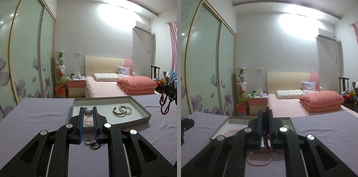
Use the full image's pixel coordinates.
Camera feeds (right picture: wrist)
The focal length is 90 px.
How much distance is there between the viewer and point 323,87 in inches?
92.84

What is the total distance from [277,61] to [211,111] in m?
1.936

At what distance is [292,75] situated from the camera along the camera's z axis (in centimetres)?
226.1

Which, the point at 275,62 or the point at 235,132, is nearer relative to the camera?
the point at 235,132

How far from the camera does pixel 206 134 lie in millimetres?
289

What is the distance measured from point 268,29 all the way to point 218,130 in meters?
2.626

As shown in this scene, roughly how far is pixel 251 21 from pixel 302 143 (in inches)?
116.34

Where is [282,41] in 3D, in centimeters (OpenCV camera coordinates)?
(35.1, -128.9, 219.7)

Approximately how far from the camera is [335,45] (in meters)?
2.192

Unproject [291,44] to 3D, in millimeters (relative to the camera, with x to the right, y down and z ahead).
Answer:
(625, -1202, 2211)

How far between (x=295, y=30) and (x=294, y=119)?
8.473 ft

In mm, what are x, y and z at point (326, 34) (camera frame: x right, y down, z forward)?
(1803, -1682, 1998)

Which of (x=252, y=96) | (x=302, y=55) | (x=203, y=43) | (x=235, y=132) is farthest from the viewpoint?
(x=302, y=55)

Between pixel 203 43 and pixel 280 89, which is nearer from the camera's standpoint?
pixel 203 43

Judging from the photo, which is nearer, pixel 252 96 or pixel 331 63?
pixel 252 96

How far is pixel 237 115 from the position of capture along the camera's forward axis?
81.68 inches

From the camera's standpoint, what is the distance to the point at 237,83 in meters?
2.148

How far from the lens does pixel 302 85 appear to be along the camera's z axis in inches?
89.51

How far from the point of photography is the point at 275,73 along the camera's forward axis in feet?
7.420

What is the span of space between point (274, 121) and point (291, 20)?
2.993 m

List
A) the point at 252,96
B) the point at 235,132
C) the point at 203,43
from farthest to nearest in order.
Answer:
1. the point at 252,96
2. the point at 203,43
3. the point at 235,132

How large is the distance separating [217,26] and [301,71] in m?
2.295

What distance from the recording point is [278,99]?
1.878 metres
